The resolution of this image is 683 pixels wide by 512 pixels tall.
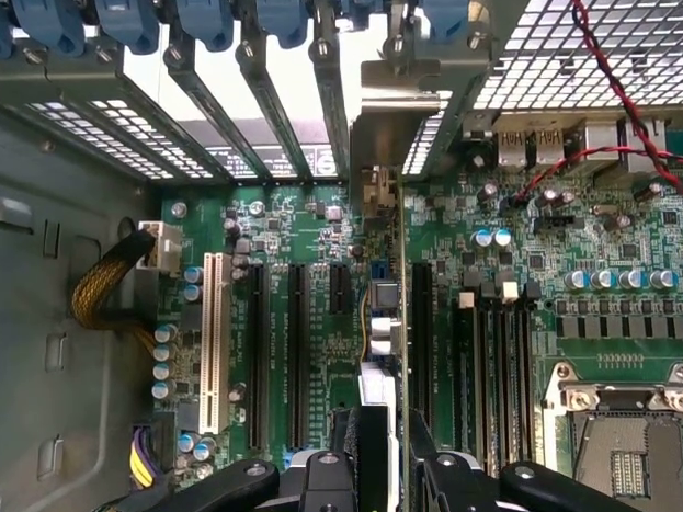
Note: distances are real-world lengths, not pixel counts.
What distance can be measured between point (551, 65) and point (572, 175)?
81 millimetres

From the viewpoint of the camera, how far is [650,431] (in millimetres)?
200

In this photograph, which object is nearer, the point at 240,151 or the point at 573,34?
the point at 573,34

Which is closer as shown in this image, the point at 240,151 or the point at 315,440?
the point at 240,151

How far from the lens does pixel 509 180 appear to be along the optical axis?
0.722 ft

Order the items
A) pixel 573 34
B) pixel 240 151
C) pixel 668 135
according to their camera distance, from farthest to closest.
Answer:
1. pixel 668 135
2. pixel 240 151
3. pixel 573 34

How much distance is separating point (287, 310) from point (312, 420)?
5.6 centimetres

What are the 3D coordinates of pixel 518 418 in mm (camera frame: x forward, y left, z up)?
(205, -85, -78)

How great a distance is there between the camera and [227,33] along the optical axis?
113mm

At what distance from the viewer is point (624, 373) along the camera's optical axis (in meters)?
0.206

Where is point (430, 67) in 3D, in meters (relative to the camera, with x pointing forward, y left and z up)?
(0.118, -0.024, 0.052)

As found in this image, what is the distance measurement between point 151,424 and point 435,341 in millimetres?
139

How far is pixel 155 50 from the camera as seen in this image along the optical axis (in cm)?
11.8

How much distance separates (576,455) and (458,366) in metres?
0.068

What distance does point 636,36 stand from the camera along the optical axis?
13.6 cm

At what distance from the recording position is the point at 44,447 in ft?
0.513

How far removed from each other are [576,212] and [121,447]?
0.251 meters

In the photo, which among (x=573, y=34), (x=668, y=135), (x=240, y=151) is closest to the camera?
(x=573, y=34)

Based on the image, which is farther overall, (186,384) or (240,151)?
(186,384)

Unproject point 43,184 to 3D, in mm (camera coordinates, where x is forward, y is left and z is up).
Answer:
(157, 109, 26)

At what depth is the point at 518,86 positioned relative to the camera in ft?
0.551

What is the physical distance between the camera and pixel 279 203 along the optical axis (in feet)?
0.745

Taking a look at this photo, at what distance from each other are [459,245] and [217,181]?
0.421ft
